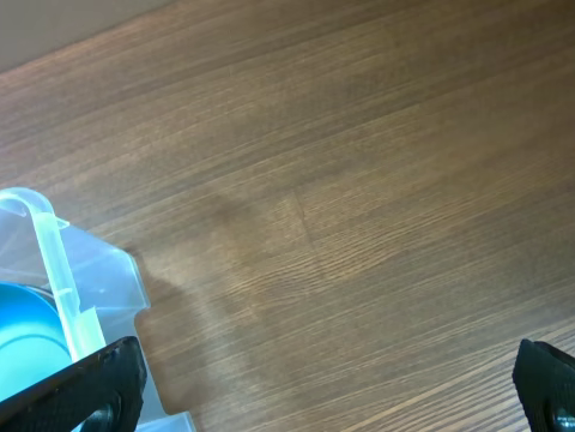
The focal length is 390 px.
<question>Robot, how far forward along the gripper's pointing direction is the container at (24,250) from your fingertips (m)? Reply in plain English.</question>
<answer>The remaining forward travel before the fingers are even with the container at (24,250) is 0.199 meters.</answer>
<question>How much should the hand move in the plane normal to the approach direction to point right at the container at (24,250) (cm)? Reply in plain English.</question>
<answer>In the gripper's own frame, pointing the fingers straight at the container at (24,250) calls for a shift of 25.7 centimeters to the left and 8.5 centimeters down.</answer>
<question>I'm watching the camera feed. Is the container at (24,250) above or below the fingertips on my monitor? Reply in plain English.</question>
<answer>The container at (24,250) appears above the fingertips in the frame.</answer>
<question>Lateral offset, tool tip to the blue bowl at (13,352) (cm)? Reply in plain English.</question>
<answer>The lateral move that lines the hand up with the blue bowl at (13,352) is 28.7 centimeters to the left.</answer>
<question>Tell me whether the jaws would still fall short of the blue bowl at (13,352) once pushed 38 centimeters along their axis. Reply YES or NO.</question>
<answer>NO</answer>
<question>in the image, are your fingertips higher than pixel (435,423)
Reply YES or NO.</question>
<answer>YES.</answer>
